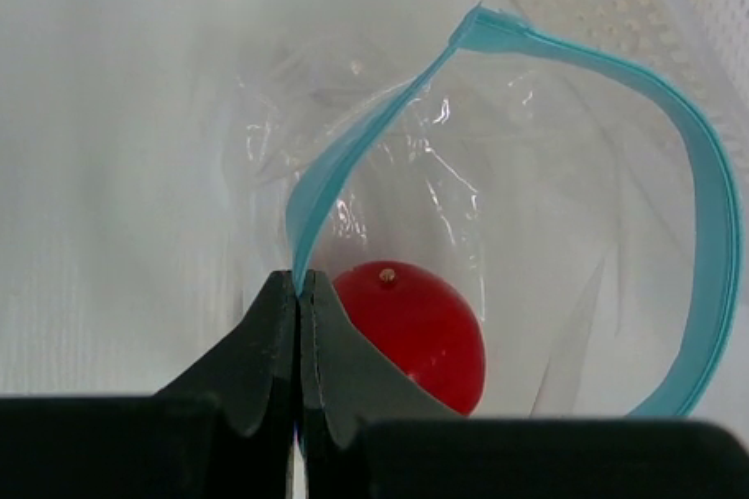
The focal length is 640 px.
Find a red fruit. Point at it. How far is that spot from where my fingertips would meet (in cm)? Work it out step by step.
Where the fingertips would meet: pixel (298, 288), depth ≈ 14.9 cm
Red fruit: pixel (414, 319), depth ≈ 22.8 cm
Ahead = object depth - fingertip depth = 22.8 - 14.9 = 7.9 cm
Right of the fingertips ≈ 4.2 cm
Down from the fingertips ≈ 2.1 cm
Straight-line distance = √(ahead² + right² + down²) = √(7.9² + 4.2² + 2.1²) = 9.2 cm
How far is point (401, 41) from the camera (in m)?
0.326
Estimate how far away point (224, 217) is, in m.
0.282
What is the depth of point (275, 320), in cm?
10.9
